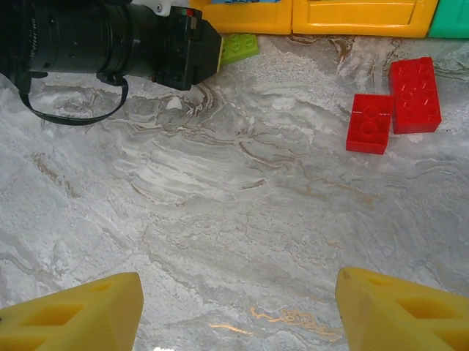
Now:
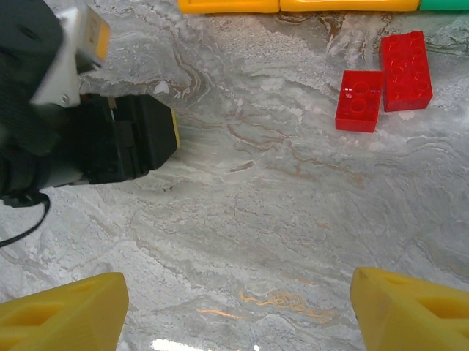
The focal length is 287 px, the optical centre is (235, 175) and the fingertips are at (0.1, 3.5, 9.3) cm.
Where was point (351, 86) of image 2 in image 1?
[361, 109]
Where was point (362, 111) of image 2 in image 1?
[373, 134]
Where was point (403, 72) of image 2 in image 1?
[412, 96]
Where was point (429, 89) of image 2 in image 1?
[437, 114]
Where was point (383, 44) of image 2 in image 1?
[393, 69]
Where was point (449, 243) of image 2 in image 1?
[458, 265]
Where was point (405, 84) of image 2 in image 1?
[414, 108]
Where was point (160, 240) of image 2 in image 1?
[173, 255]
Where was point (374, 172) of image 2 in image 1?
[383, 194]
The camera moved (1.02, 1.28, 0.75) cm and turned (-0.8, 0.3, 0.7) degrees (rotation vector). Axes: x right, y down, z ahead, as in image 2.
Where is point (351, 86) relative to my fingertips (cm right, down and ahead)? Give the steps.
In image 1: (361, 109)
Lens distortion: small
With the camera's turn undone = (361, 109) rotated by (0.8, -0.3, -0.7) degrees = (359, 103)
Shift in y = 103 - 86 = 17 px
Pixels from centre = 103 - 175 = -72 px
Depth = (focal length * move down - pixels from centre * move ahead) / shift = (287 * 1.28 - (-72) * 0.75) / 17 = (367.36 - (-54)) / 17 = 421.36 / 17 = 24.8 cm
Right of the camera = (x - centre x) * depth / focal length = (351 - 235) * 24.8 / 287 = 10.0 cm
Down from the camera = (y - centre y) * depth / focal length = (86 - 175) * 24.8 / 287 = -7.7 cm
Offset = (right, down, depth) - fingertips = (10.0, -7.7, 24.8) - (0.1, 3.5, 9.3) = (9.9, -11.2, 15.5) cm
If I closed now, would that point be between the fingertips? no
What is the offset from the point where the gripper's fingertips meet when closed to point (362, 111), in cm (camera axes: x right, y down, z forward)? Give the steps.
In image 1: (373, 134)
Lens distortion: small
With the camera's turn undone = (373, 134) rotated by (0.8, -0.3, -0.7) degrees = (371, 128)
Shift in y = 128 - 111 = 17 px
Pixels from centre = 128 - 175 = -47 px
Depth = (focal length * move down - pixels from centre * move ahead) / shift = (287 * 1.28 - (-47) * 0.75) / 17 = (367.36 - (-35.25)) / 17 = 402.61 / 17 = 23.7 cm
Right of the camera = (x - centre x) * depth / focal length = (362 - 235) * 23.7 / 287 = 10.5 cm
Down from the camera = (y - centre y) * depth / focal length = (111 - 175) * 23.7 / 287 = -5.3 cm
Offset = (right, down, depth) - fingertips = (10.5, -5.3, 23.7) - (0.1, 3.5, 9.3) = (10.4, -8.8, 14.4) cm
If I closed now, would that point be between the fingertips? no
